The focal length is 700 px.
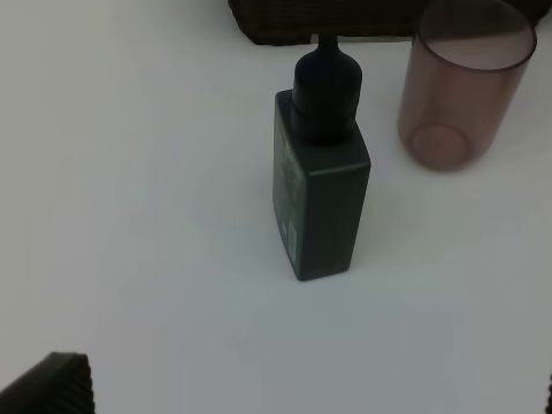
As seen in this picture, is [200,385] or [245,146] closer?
[200,385]

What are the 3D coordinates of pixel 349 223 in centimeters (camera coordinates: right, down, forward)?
(3.9, 0.9, 37.0)

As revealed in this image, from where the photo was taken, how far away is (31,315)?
0.396 meters

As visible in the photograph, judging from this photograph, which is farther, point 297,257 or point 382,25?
point 382,25

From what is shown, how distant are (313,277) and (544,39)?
11.39 inches

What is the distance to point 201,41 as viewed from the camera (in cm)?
53.2

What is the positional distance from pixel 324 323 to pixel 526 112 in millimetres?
227

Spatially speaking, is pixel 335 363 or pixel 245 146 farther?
pixel 245 146

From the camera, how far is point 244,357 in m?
0.383

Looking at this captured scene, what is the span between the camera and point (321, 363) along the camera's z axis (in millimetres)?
382

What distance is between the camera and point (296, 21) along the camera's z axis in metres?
0.502

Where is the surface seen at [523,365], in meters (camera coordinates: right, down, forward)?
(0.137, 0.087, 0.384)

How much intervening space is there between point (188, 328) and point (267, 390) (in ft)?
0.188

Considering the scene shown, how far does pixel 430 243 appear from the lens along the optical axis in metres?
0.430

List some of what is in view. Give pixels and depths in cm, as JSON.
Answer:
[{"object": "pump bottle", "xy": [322, 179], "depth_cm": 33.5}, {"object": "cup", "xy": [462, 82], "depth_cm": 38.5}]

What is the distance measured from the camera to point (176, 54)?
0.523 m

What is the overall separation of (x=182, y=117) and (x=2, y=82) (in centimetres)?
13.0

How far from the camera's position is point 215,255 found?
0.421 m
